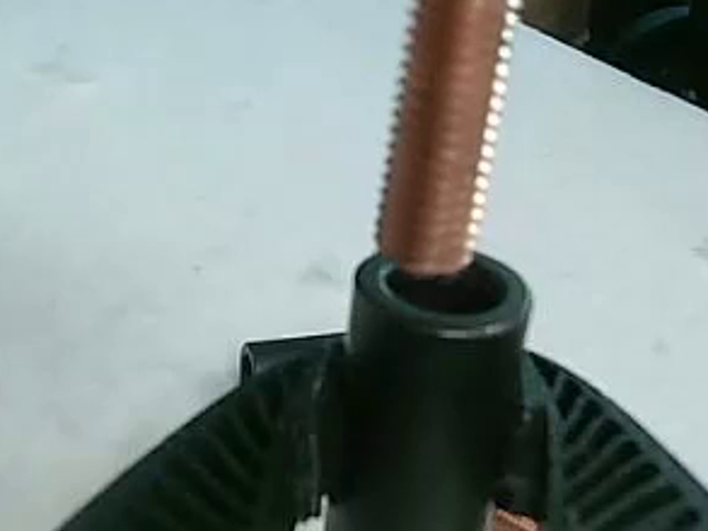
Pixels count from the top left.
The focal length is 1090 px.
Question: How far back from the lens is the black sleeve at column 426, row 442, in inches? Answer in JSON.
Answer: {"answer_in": 4.7}

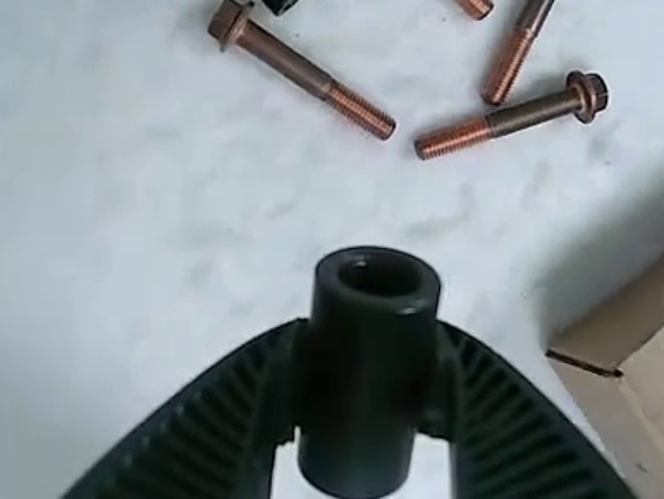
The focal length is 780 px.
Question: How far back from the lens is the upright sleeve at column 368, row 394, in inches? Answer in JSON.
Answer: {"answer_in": 4.7}

